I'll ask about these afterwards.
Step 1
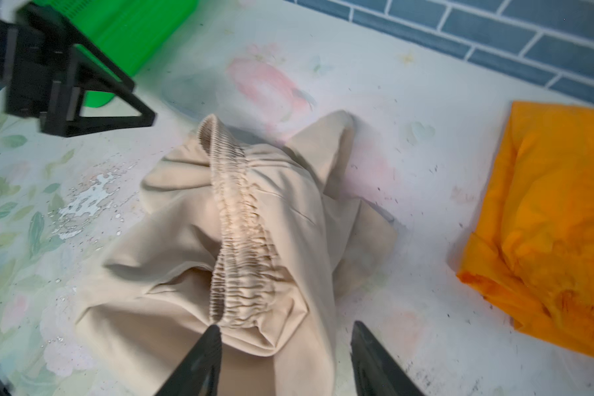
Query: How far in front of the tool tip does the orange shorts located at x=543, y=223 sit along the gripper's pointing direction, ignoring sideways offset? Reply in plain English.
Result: 5.5 inches in the pointing direction.
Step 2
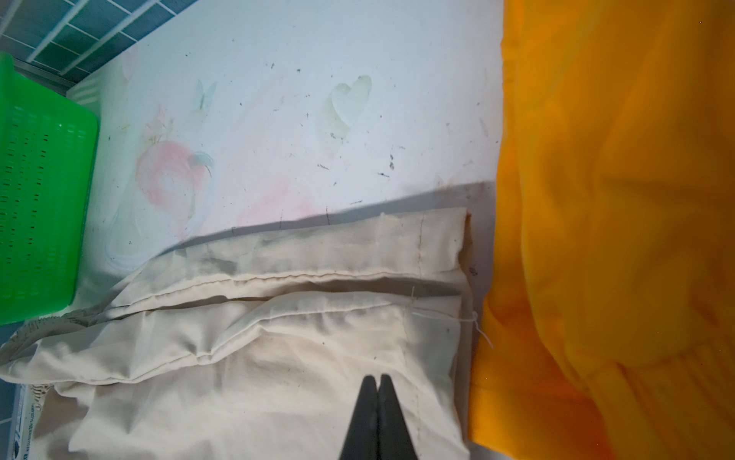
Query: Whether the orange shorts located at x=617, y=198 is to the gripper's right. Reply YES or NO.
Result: YES
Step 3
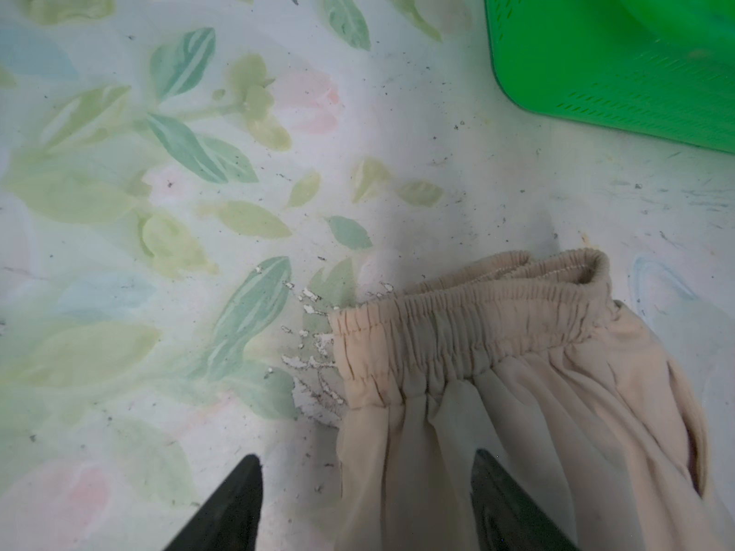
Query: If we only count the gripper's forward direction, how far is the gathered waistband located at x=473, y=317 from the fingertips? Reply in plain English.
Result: Roughly 2.9 inches.
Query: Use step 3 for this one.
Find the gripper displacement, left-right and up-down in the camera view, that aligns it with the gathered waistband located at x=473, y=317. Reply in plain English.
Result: 2.3 inches to the right and 0.1 inches up to line up with the gathered waistband located at x=473, y=317.
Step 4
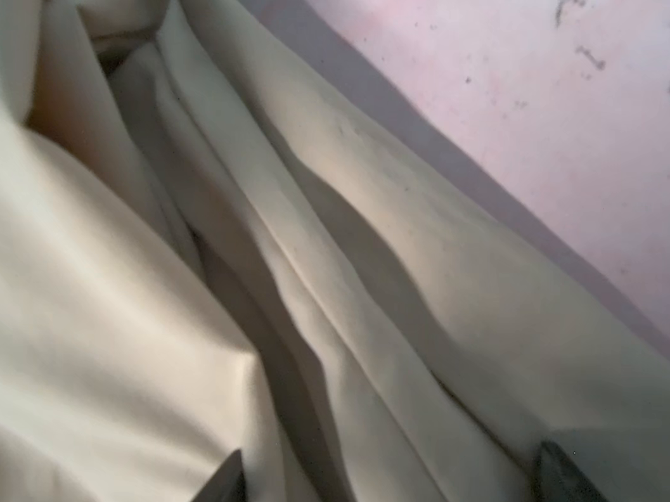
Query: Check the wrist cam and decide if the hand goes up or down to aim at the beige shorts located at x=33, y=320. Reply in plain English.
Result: Up, toward the beige shorts located at x=33, y=320.
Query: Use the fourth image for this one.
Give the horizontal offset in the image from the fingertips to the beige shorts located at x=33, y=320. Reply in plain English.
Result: 3.0 inches to the left or so.
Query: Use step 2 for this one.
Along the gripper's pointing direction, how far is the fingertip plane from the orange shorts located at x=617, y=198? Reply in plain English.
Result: I'd say 0.5 inches.
